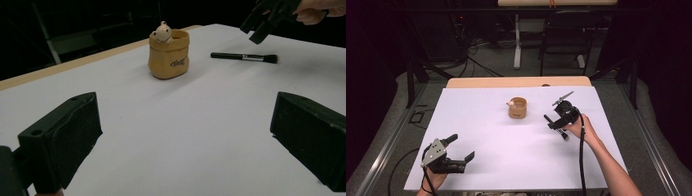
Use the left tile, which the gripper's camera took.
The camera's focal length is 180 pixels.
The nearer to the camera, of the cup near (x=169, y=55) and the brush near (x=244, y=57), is the cup.
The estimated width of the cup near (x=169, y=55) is 3 in.
